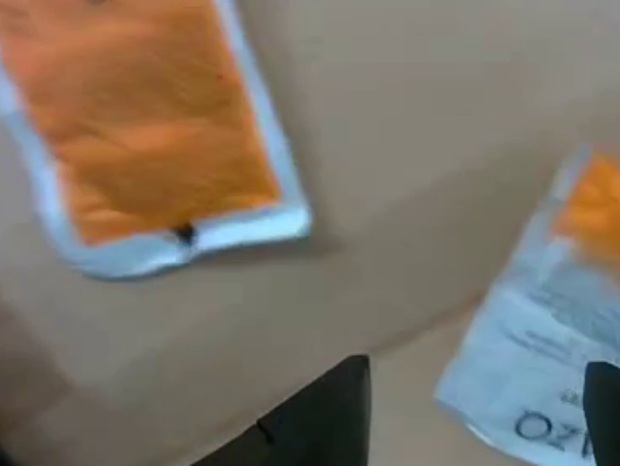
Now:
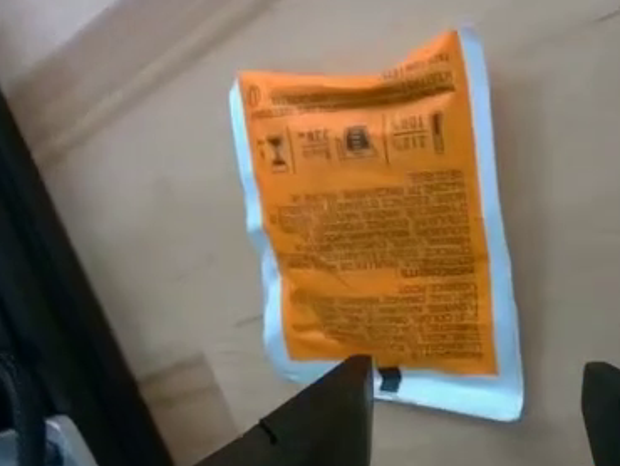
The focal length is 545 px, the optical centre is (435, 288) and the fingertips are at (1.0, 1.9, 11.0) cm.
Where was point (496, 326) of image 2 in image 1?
[269, 151]
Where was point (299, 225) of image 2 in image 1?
[55, 92]
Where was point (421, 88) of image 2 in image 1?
out of view
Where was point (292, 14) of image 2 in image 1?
out of view
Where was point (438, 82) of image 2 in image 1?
out of view
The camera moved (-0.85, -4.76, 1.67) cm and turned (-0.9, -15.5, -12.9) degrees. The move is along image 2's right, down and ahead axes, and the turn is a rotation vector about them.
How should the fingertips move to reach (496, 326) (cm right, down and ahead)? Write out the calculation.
Match in image 1: (269, 151)
Lens distortion: small
Without the rotation = (269, 151) rotated by (0.9, 15.5, 12.9) degrees = (454, 131)
Parallax in y = 131 - 326 = -195 px
Pixels from centre = 131 - 288 = -157 px
Depth = (focal length * move down - pixels from centre * move ahead) / parallax = (545 * (-4.76) - (-157) * 1.67) / (-195) = (-2594.2 - (-262.19)) / (-195) = -2332.01 / (-195) = 12.0 cm
Right of the camera = (x - centre x) * depth / focal length = (496 - 435) * 12.0 / 545 = 1.3 cm
Down from the camera = (y - centre y) * depth / focal length = (326 - 288) * 12.0 / 545 = 0.8 cm
From the fingertips = (right, down, depth) - fingertips = (1.3, 0.8, 12.0) - (1.0, 1.9, 11.0) = (0.3, -1.1, 1.0) cm
Is that point where the fingertips would close? maybe
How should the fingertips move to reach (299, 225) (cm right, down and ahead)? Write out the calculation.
Match in image 1: (55, 92)
Lens distortion: small
Without the rotation = (55, 92) rotated by (0.9, 15.5, 12.9) degrees = (286, 51)
Parallax in y = 51 - 225 = -174 px
Pixels from centre = 51 - 288 = -237 px
Depth = (focal length * move down - pixels from centre * move ahead) / parallax = (545 * (-4.76) - (-237) * 1.67) / (-174) = (-2594.2 - (-395.79)) / (-174) = -2198.41 / (-174) = 12.6 cm
Right of the camera = (x - centre x) * depth / focal length = (299 - 435) * 12.6 / 545 = -3.1 cm
Down from the camera = (y - centre y) * depth / focal length = (225 - 288) * 12.6 / 545 = -1.5 cm
From the fingertips = (right, down, depth) - fingertips = (-3.1, -1.5, 12.6) - (1.0, 1.9, 11.0) = (-4.1, -3.4, 1.6) cm
Is that point where the fingertips would close? no
